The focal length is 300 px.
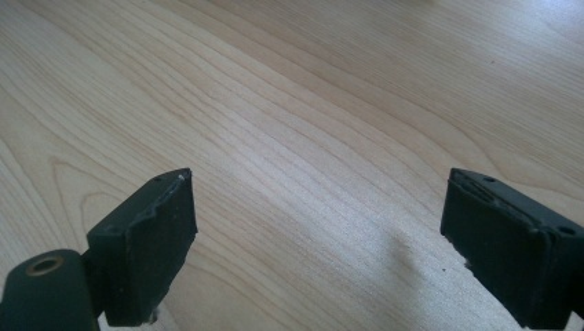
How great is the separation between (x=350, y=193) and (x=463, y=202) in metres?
0.054

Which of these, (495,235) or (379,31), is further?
(379,31)

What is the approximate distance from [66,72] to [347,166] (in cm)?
17.3

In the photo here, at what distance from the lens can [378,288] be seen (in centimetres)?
11.6

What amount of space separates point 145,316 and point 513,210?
0.087 meters

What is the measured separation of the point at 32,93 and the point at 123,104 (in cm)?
5.8

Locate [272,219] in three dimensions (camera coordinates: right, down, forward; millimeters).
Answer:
(-8, 24, 130)

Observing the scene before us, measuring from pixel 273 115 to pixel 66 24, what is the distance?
0.525 ft

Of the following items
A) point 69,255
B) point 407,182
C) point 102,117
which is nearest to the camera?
point 69,255

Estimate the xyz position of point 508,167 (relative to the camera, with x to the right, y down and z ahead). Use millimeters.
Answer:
(99, 1, 135)

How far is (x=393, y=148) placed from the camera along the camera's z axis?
14.2 cm

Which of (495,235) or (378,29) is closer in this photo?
(495,235)

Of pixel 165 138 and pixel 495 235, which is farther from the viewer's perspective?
pixel 165 138

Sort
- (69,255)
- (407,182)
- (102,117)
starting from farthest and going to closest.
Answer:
(102,117), (407,182), (69,255)

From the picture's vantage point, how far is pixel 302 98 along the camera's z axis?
0.519 ft

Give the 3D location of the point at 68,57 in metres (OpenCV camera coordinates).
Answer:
(-0.137, -0.066, 0.182)

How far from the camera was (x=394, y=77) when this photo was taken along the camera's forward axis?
0.161 meters

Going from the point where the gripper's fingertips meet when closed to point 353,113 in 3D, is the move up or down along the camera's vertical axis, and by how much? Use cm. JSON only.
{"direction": "up", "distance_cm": 3.3}

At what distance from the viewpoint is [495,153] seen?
0.138 metres

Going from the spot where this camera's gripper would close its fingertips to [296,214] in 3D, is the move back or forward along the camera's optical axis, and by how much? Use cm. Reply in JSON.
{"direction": "forward", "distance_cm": 1.8}

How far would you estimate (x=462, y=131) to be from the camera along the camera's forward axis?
144mm

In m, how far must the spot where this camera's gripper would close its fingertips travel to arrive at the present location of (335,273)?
0.038

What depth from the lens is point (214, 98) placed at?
161mm

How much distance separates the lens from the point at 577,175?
13.1 cm

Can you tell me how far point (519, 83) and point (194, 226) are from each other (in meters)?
0.174

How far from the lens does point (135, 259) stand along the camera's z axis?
2.48 inches

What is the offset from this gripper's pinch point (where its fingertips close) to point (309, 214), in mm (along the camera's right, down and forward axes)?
(-1, 15, 18)
